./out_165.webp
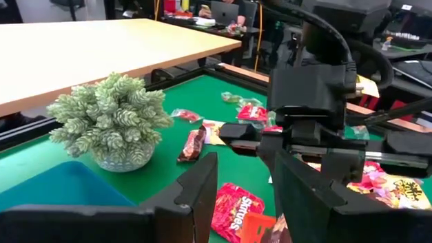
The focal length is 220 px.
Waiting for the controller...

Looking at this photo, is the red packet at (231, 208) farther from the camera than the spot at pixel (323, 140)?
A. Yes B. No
A
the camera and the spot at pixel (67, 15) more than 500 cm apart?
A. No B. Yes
A
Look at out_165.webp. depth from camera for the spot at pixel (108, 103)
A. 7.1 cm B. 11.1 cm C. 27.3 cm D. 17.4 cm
C
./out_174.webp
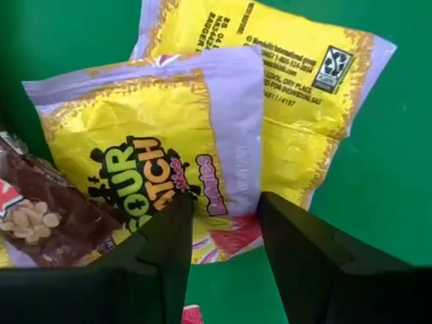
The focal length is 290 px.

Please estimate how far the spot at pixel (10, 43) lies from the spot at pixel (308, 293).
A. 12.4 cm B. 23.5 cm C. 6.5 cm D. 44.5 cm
A
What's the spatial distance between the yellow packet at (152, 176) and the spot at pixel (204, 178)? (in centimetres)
1.7 cm
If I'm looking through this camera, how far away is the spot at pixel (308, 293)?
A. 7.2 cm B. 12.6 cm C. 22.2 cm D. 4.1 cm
A
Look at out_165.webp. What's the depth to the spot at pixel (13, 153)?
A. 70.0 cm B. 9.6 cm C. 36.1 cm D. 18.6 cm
C
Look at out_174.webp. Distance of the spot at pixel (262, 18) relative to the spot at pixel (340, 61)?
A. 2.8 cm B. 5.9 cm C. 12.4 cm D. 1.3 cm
A
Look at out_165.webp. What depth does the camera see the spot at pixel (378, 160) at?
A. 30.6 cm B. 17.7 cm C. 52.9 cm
B
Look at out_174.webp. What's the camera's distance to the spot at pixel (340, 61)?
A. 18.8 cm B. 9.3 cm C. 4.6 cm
B
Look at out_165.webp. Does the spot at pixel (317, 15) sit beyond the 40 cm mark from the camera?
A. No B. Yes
A
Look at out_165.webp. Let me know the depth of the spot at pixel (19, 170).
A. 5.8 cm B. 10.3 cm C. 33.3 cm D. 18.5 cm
C
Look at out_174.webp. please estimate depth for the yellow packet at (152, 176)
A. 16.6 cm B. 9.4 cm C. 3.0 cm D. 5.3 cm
B
